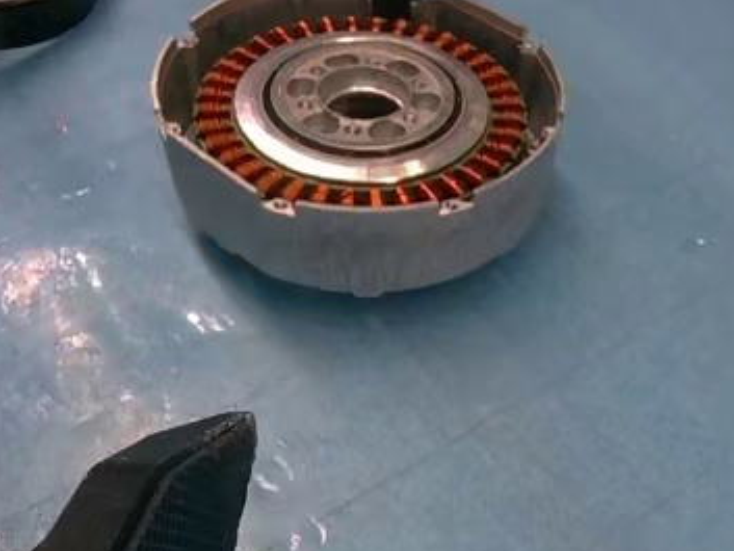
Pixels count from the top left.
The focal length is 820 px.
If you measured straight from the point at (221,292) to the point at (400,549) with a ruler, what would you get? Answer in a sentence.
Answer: A straight line from the point at (221,292) to the point at (400,549) would be 7.9 centimetres long.
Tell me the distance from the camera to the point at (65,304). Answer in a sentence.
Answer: Seen from the camera, the point at (65,304) lies at a depth of 19.9 centimetres.
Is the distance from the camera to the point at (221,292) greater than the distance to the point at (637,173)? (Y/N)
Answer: N
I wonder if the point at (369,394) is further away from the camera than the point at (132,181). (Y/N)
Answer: N
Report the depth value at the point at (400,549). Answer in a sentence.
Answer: The estimated depth of the point at (400,549) from the camera is 15.7 centimetres.
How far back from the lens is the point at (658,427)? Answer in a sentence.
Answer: The point at (658,427) lies at roughly 17.6 centimetres from the camera.
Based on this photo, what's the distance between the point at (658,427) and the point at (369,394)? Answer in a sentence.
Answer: The direct distance between the point at (658,427) and the point at (369,394) works out to 6.5 centimetres.
